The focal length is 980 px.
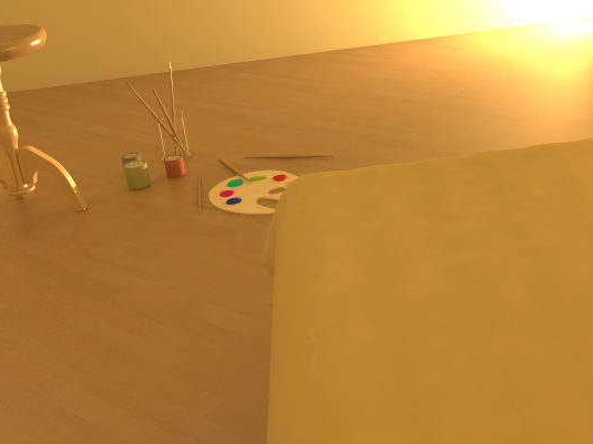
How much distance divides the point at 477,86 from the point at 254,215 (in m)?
1.30

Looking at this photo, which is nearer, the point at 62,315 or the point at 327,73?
the point at 62,315

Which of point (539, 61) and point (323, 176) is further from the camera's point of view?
point (539, 61)

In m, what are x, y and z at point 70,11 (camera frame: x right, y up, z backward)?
(-1.02, 0.95, -4.48)

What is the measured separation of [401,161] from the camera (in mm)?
3041

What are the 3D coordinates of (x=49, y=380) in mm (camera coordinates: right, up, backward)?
(-516, -331, -2100)

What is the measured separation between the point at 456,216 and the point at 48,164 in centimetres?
176

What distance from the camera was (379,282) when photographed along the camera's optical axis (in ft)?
4.45

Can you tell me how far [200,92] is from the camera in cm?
416

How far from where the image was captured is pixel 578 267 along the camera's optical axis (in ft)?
4.31

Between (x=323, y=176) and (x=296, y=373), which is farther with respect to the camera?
(x=323, y=176)

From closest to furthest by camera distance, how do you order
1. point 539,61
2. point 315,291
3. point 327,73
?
1. point 315,291
2. point 539,61
3. point 327,73

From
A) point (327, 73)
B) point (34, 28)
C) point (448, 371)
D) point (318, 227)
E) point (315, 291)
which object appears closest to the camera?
point (448, 371)

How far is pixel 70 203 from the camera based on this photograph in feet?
10.2

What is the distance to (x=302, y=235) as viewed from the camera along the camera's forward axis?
155 cm

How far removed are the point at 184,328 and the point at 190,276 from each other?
27 cm

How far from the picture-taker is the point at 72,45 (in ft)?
14.9

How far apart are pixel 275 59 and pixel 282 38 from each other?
10 centimetres

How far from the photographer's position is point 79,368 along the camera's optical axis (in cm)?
213

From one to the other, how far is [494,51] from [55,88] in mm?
2004

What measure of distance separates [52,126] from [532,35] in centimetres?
210

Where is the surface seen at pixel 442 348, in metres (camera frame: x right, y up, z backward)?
(0.18, -0.15, -1.17)

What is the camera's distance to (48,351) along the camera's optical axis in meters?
2.22
